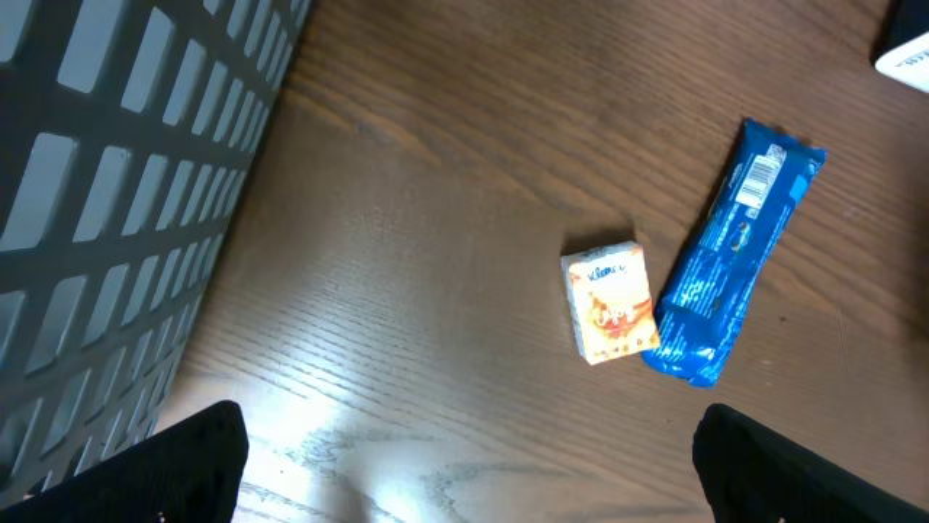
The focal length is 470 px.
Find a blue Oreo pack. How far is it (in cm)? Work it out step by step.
Location: (701, 310)
Opposite edges: (672, 375), (787, 137)
Size in the image = √((787 - 672)² + (375 - 137)²) = 264 px
Physical size ≈ 18.5 cm
Distance = focal length · physical size / size in the image = 470 · 18.5 / 264 = 32.9 cm
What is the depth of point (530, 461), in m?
0.351
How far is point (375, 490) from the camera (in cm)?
33.6
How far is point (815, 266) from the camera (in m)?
0.366
